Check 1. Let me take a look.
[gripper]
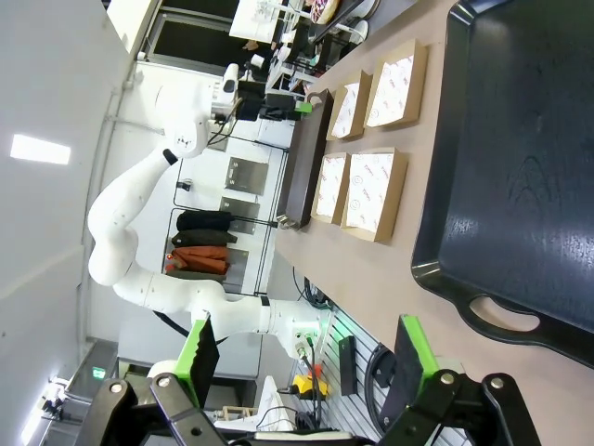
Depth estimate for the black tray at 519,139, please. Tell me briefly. Maybe 28 centimeters.
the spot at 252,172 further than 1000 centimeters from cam No
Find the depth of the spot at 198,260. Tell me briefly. That's 390 centimeters.
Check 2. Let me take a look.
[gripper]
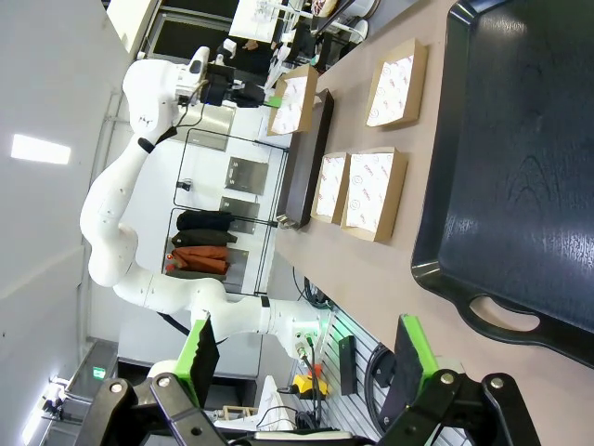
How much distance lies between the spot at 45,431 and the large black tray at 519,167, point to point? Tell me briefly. Looks like 361 centimeters.
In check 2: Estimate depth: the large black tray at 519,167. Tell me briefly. 28 centimeters from the camera.
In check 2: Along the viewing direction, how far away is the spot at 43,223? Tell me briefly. Approximately 231 centimeters.
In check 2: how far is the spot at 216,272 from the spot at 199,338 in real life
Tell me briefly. Straight line: 408 centimeters.
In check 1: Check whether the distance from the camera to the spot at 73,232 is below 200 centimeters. No
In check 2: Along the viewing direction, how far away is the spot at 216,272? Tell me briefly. Estimated at 405 centimeters.
